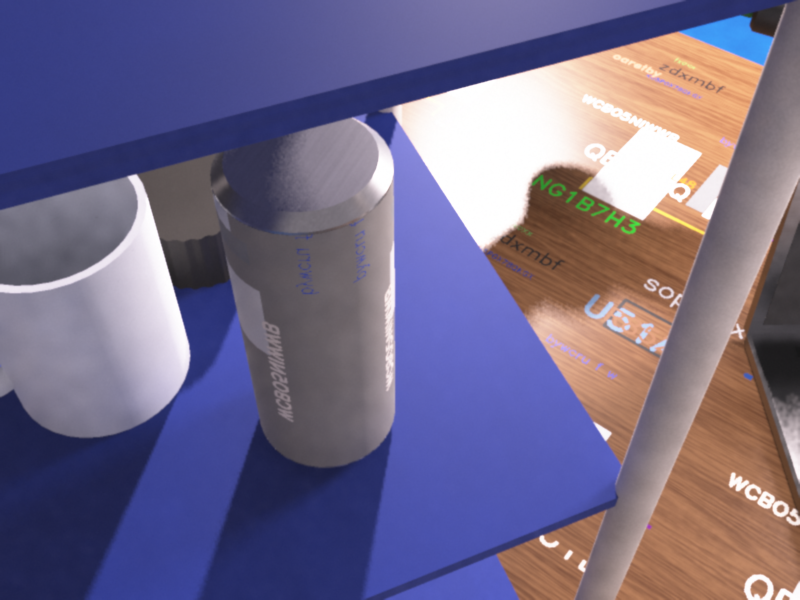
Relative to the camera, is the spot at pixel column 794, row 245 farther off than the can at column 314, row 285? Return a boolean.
true
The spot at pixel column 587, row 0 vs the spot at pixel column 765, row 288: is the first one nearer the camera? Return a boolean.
true
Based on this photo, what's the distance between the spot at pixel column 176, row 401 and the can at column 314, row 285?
approximately 130 mm
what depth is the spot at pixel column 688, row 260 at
approximately 725 mm
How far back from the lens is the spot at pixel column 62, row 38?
approximately 168 mm
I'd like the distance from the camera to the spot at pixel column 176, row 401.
approximately 375 mm
